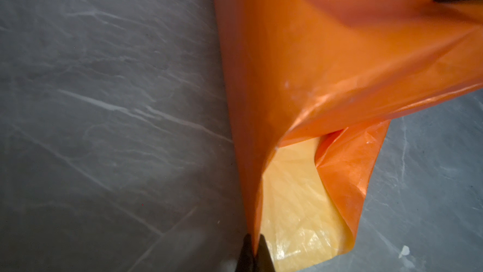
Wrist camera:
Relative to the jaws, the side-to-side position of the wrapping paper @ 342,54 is 2.5 cm to the right.
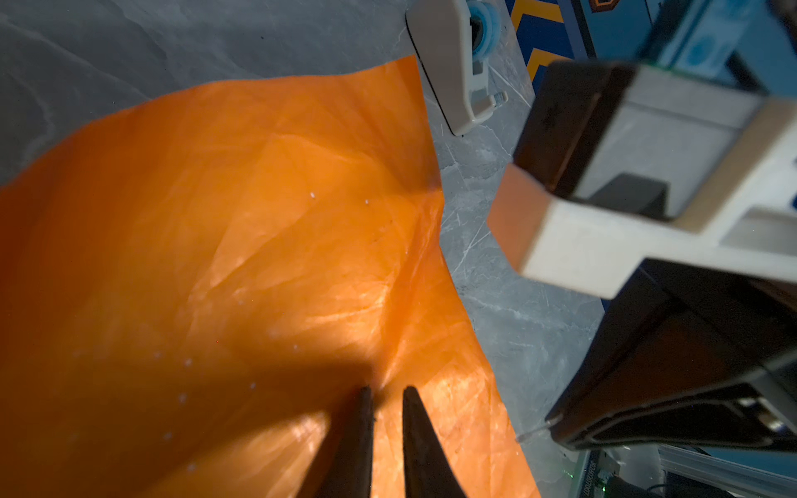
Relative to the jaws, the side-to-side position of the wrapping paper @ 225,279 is 3.9 cm to the left.
